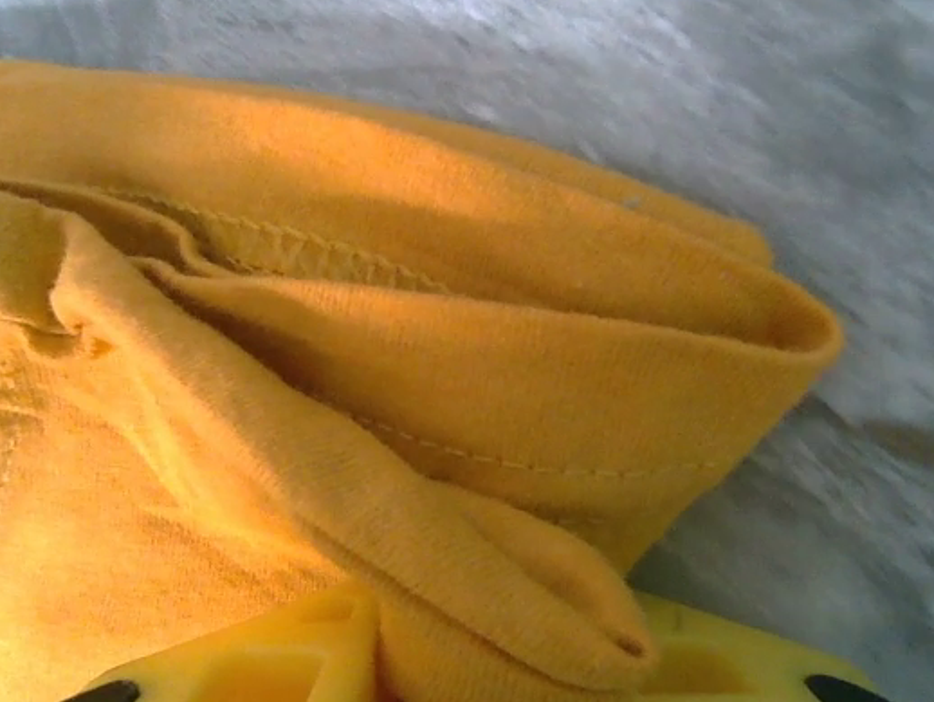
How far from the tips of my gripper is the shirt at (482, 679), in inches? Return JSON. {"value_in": 1.2}
